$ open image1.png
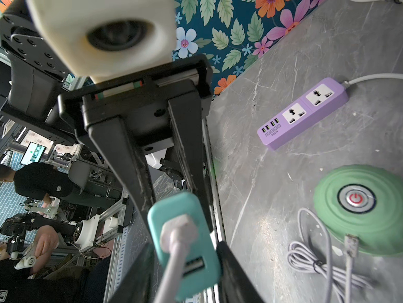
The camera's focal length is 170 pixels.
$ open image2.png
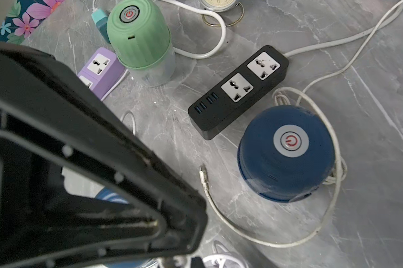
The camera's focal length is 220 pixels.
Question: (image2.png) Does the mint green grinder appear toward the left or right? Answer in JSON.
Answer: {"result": "left"}

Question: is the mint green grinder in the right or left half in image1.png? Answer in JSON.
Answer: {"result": "right"}

